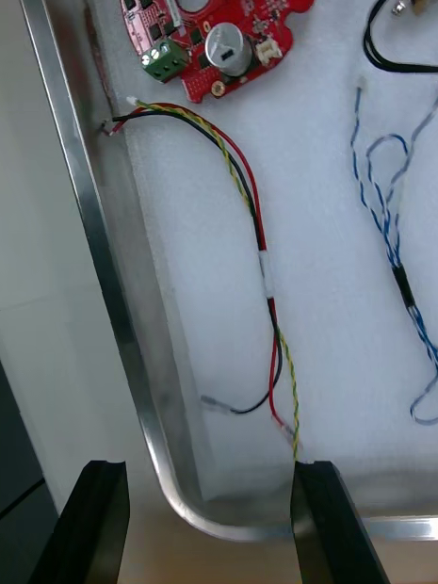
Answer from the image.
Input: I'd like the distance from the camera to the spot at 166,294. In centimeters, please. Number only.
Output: 19.8
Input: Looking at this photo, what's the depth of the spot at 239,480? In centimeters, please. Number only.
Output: 21.0
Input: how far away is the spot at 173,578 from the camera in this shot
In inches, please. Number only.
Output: 9.7
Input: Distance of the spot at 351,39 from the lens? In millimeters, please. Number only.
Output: 158
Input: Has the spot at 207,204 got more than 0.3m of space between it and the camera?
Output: no
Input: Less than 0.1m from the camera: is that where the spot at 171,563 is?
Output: no
